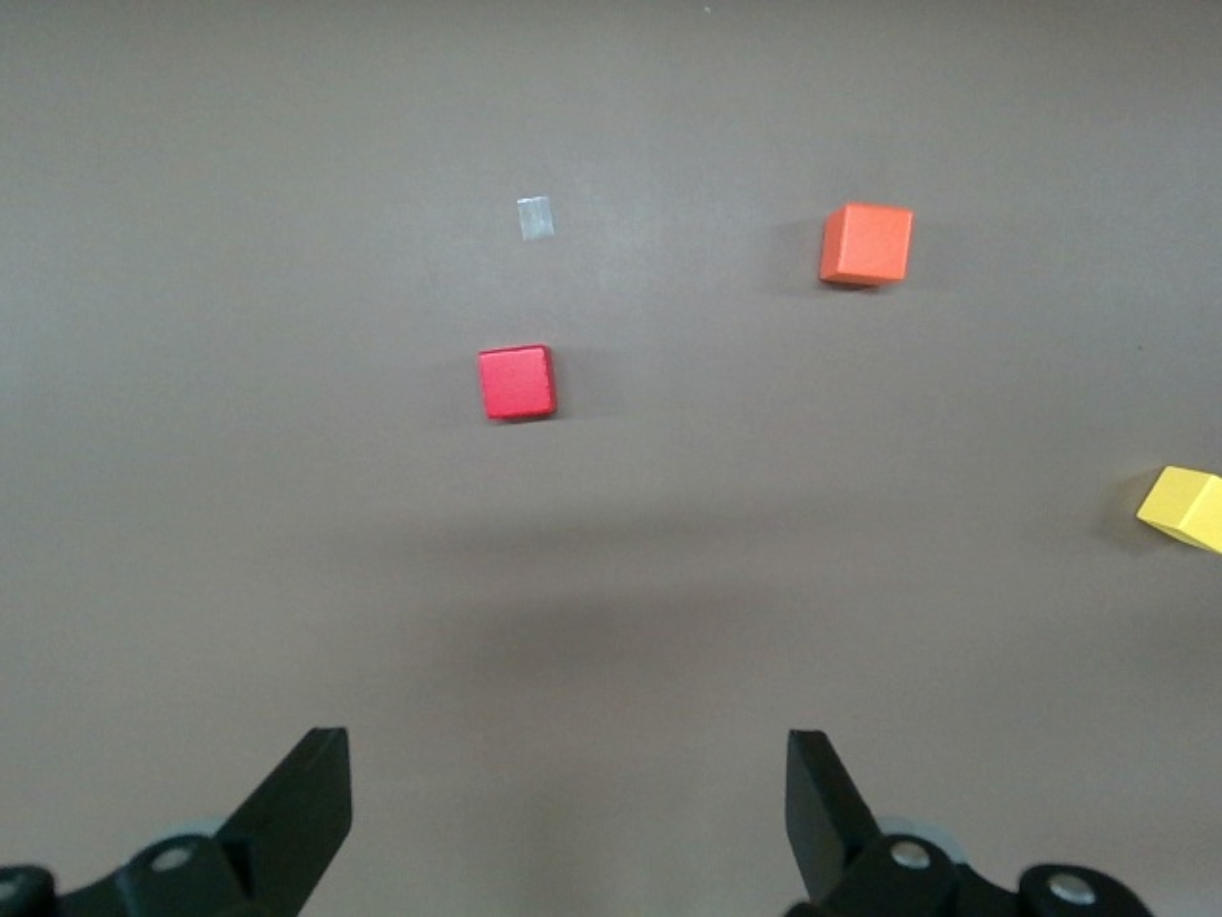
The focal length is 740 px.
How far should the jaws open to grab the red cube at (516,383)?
2.0 inches
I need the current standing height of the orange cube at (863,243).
1.7 inches
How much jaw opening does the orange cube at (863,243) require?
2.4 inches
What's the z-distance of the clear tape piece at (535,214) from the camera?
22.2 inches
